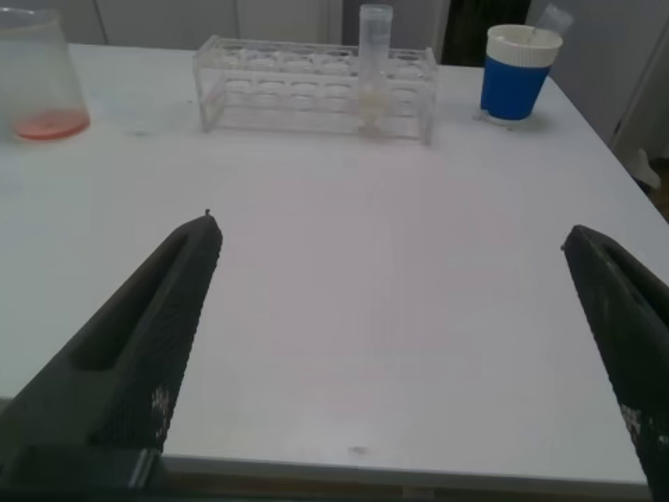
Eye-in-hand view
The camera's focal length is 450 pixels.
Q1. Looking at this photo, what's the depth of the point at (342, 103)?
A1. It's 48.5cm away.

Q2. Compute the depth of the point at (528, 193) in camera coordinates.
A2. Somewhere near 40.5cm.

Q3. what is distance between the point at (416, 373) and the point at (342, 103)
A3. That's roughly 32.3cm.

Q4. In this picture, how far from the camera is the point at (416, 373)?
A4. Around 26.0cm.

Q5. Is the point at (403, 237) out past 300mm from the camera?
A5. Yes

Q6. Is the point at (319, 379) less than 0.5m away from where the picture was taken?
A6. Yes

